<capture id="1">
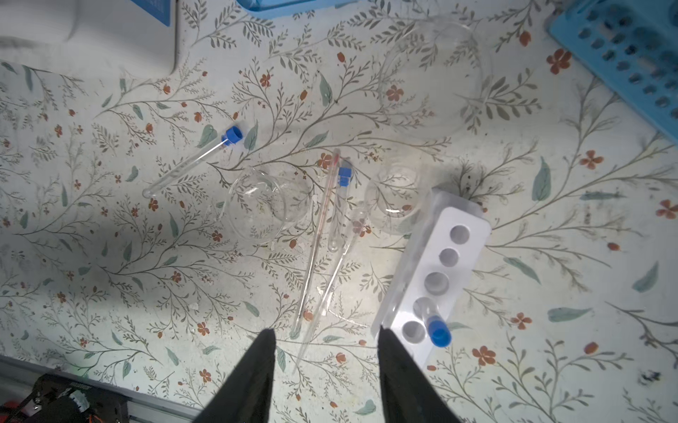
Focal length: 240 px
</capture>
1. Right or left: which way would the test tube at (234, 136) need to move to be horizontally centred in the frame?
Right
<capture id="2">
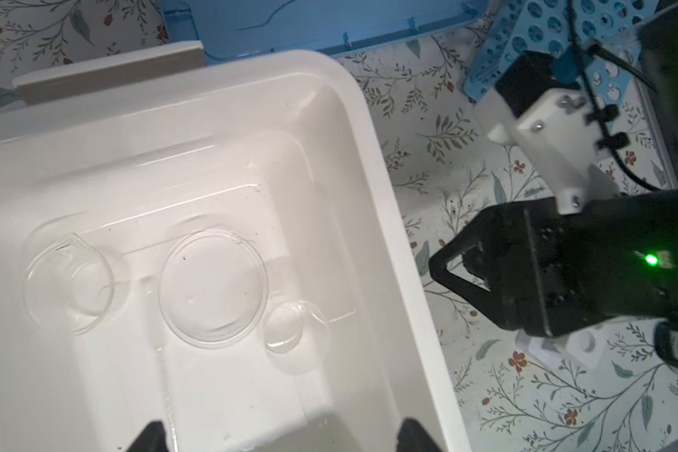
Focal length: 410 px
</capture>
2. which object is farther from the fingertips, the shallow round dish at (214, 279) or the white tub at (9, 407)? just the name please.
The shallow round dish
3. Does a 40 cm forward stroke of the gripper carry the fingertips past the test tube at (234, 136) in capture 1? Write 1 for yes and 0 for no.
1
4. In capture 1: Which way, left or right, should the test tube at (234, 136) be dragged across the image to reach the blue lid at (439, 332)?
Right
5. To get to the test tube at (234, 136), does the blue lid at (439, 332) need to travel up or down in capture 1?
Up
